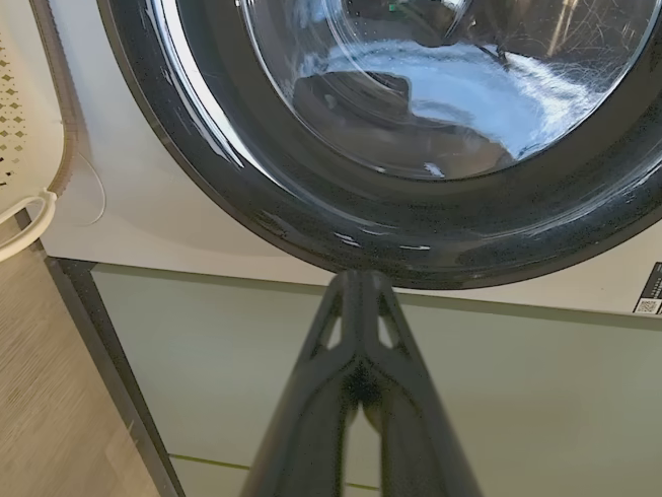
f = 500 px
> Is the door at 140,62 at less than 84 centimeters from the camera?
Yes
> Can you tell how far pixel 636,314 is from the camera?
~46.3 centimeters
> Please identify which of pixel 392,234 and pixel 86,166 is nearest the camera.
Pixel 392,234
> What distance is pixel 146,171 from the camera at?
~48.9 centimeters
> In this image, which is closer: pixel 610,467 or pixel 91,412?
Pixel 610,467
